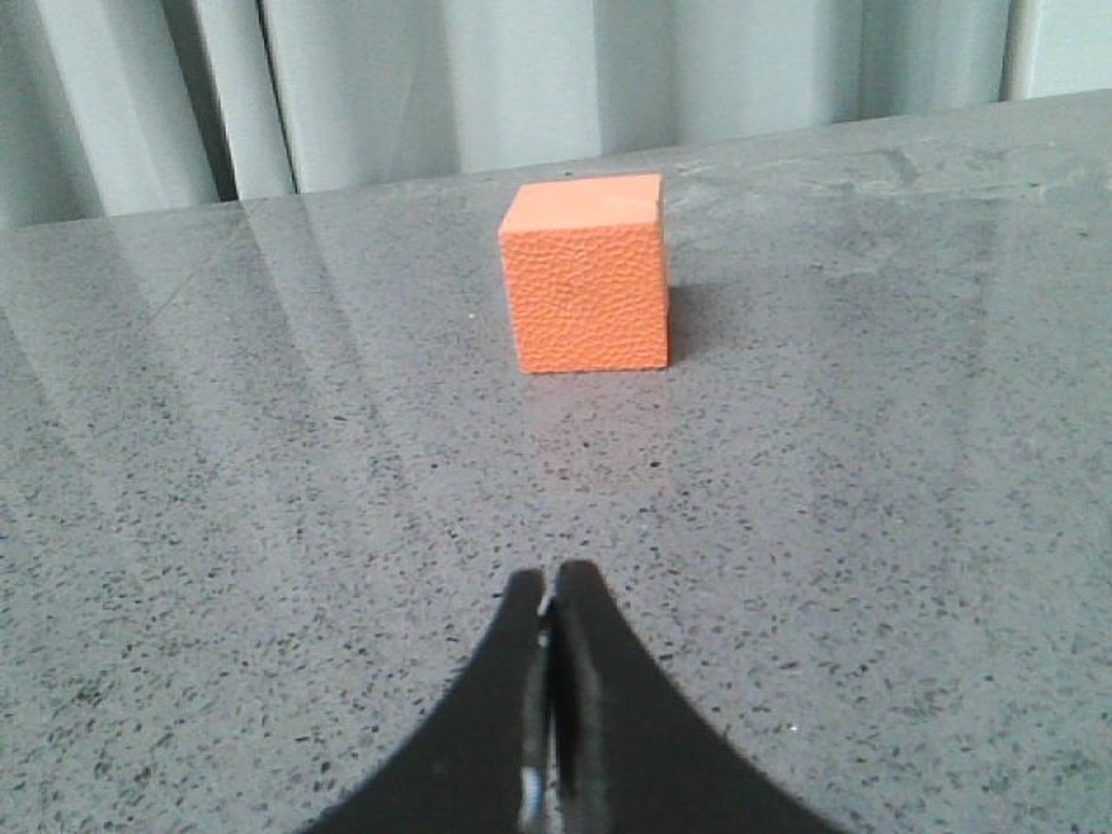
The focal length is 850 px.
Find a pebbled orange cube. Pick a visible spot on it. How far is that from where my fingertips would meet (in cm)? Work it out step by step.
Where the fingertips would meet: at (572, 631), depth ≈ 11.7 cm
Pebbled orange cube: at (584, 261), depth ≈ 31.4 cm
Ahead = object depth − fingertip depth = 31.4 − 11.7 = 19.7 cm
Right of the fingertips ≈ 1.0 cm
Down from the fingertips ≈ -8.2 cm
Distance = √(ahead² + right² + down²) = √(19.7² + 1.0² + (-8.2)²) = 21.4 cm
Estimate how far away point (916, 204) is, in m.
0.46
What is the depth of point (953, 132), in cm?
57.4
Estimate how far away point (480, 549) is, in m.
0.25
